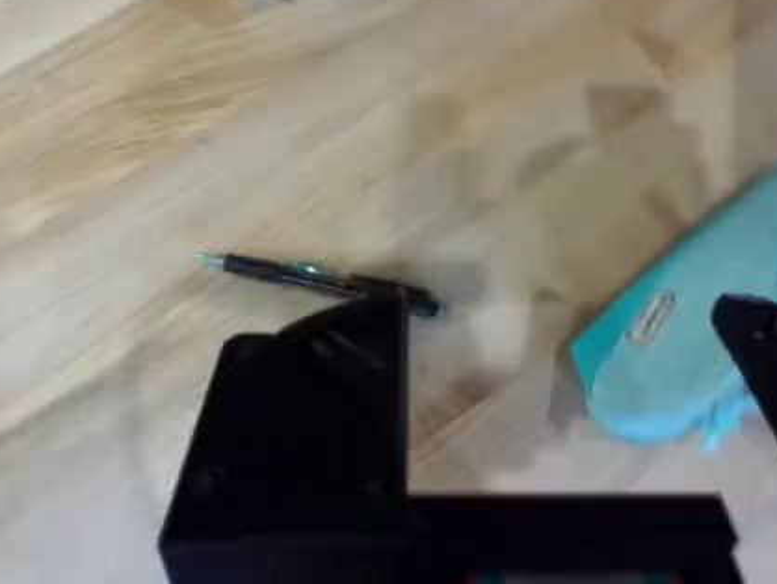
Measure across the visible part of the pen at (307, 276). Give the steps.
Physical size ≈ 13.8 cm
Opposite edges: (211, 255), (441, 306)
Size in pixels = sqrt((441 - 211)^2 + (306 - 255)^2) = 236 px
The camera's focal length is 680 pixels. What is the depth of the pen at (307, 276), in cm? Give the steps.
Depth = focal length * physical size / size in pixels = 680 * 13.8 / 236 = 39.8 cm
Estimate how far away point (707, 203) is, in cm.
43.3
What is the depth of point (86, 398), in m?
0.38
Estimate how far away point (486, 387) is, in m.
0.41
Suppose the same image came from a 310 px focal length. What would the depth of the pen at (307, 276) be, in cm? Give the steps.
Depth = focal length * physical size / size in pixels = 310 * 13.8 / 236 = 18.1 cm
